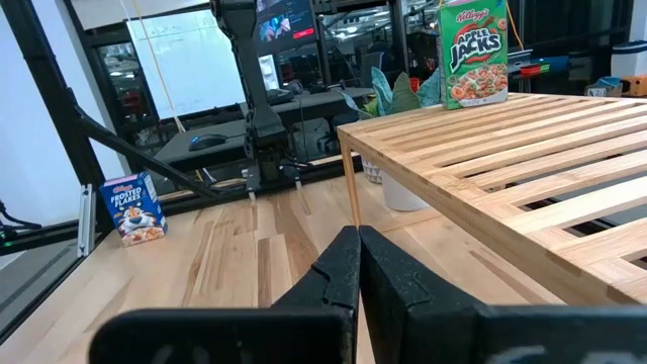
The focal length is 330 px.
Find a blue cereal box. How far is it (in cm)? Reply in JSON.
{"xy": [128, 193], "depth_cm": 58.4}
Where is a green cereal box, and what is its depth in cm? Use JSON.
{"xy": [472, 39], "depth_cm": 38.9}
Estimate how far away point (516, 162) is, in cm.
22.9
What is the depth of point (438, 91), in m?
0.55
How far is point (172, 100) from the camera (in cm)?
340.0
